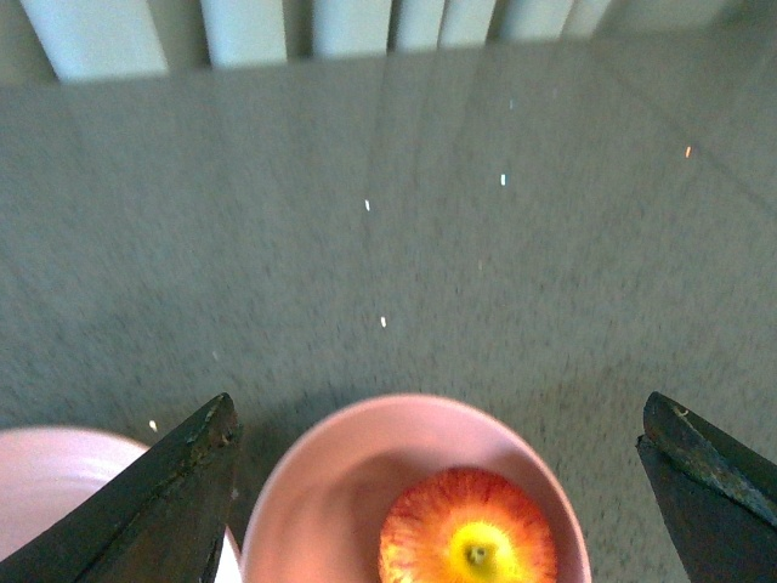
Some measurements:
In the wrist camera view, aligning the jaws with the plate at pixel (52, 467) takes a move of 0.158 m to the left and 0.103 m down.
The gap between the jaw tips and the apple at pixel (465, 525) is about 0.105 m.
The arm brings its fingertips to the bowl at pixel (328, 497) by translating the gripper 0.036 m to the left, 0.119 m down and 0.068 m forward.
The approach depth from the fingertips to the plate at pixel (52, 467) is about 0.071 m.
